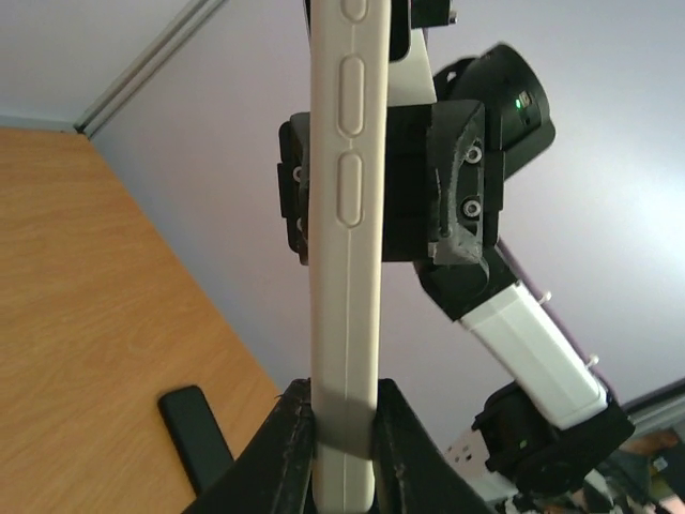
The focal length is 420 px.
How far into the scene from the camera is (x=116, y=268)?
0.62 metres

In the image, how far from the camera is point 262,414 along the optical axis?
704mm

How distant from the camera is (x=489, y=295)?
29.7cm

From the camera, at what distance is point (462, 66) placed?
0.26 meters

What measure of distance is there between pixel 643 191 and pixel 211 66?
74.1 centimetres

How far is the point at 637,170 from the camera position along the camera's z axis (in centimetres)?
64.8

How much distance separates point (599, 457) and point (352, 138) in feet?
1.41

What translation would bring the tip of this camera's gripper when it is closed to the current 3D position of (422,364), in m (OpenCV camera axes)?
(0.156, 0.174, 0.692)

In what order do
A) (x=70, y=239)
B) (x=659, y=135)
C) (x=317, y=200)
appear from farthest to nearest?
(x=659, y=135), (x=70, y=239), (x=317, y=200)

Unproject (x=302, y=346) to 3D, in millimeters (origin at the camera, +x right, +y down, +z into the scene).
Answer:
(-72, 180, 816)

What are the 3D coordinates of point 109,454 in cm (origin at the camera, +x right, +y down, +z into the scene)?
(-25.2, 22.0, 45.6)

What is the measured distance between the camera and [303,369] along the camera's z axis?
32.62 inches

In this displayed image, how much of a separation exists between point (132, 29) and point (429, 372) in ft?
2.53

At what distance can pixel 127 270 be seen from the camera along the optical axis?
0.64 metres

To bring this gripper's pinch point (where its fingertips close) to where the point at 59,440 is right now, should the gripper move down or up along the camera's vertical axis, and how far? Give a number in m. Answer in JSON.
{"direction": "down", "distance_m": 0.157}

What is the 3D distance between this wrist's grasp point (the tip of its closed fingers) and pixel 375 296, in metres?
0.04

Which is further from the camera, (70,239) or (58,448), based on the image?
(70,239)

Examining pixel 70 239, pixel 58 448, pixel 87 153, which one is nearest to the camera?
pixel 58 448

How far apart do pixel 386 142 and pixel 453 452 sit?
1.343 ft

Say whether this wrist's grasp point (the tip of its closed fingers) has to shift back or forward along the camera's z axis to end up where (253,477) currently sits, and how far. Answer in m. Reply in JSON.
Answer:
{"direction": "back", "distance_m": 0.039}

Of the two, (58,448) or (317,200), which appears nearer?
(317,200)

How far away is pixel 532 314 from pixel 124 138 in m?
0.76

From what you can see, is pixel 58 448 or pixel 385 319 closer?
pixel 58 448

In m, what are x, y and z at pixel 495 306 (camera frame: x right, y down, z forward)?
(0.113, 0.038, 0.303)

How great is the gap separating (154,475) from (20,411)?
0.16 meters

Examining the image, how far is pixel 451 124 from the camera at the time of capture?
14.9 cm

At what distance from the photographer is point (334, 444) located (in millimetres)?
78
